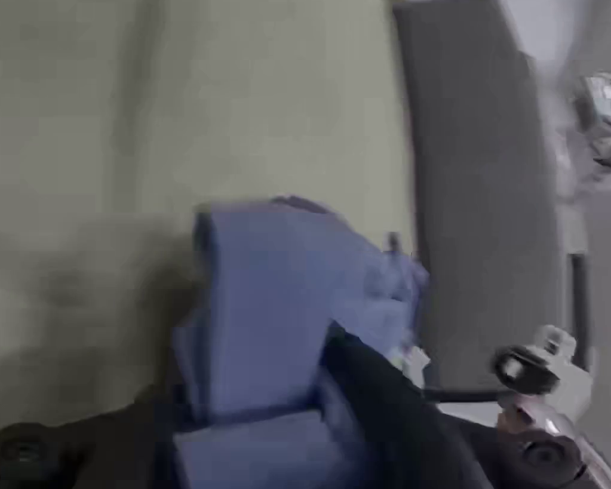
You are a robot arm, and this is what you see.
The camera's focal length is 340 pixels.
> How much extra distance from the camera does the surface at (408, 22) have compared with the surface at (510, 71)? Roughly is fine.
by 16 cm
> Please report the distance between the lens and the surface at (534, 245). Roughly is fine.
It's roughly 90 cm from the lens.
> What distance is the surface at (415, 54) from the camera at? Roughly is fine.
Estimated at 112 cm.
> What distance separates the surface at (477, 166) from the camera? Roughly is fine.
99 cm.
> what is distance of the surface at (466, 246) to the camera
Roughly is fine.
98 cm, roughly.
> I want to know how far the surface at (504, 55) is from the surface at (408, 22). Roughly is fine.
My estimate is 42 cm.
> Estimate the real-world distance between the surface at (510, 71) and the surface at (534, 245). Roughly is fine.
Close to 63 cm.
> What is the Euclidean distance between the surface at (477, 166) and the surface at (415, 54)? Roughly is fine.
It comes to 51 cm.
